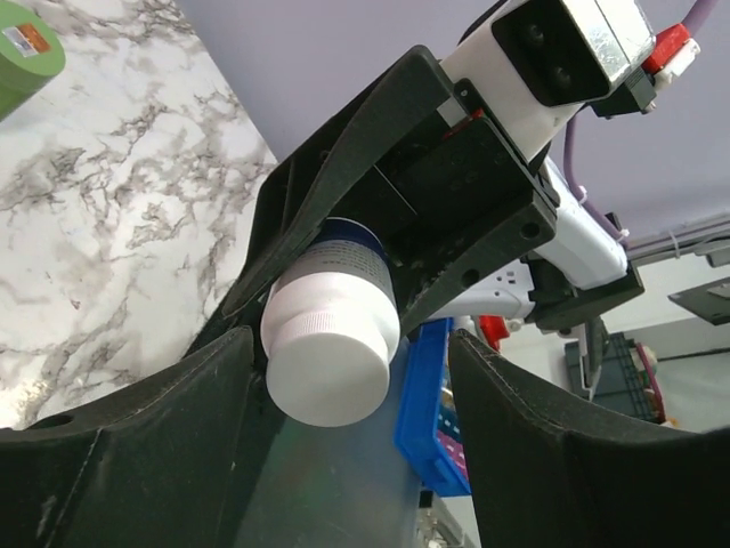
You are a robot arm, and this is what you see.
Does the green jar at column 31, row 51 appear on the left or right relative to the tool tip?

The green jar at column 31, row 51? left.

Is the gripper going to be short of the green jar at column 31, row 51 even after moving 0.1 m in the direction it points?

Yes.

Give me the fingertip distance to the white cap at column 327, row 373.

The gap is 16 mm.

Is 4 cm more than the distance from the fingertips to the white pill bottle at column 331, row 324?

Yes.

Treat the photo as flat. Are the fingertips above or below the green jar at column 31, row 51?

In the photo, the fingertips are below the green jar at column 31, row 51.

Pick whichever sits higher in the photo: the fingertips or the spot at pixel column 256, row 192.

In the photo, the spot at pixel column 256, row 192 appears higher than the fingertips.

